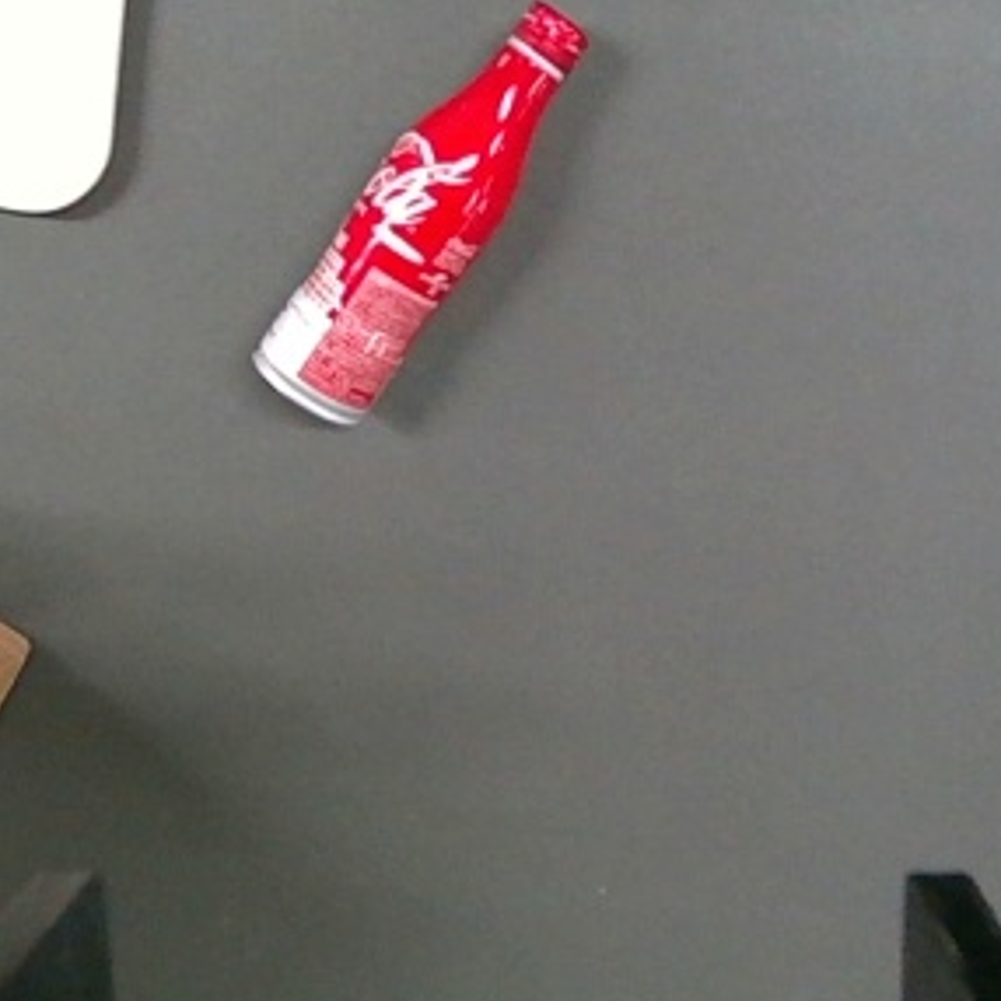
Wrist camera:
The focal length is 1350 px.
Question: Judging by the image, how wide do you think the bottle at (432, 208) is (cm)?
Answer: about 5.1 centimetres

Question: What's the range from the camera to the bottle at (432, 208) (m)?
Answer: about 0.526 metres

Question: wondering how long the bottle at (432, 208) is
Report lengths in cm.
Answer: about 18.6 centimetres

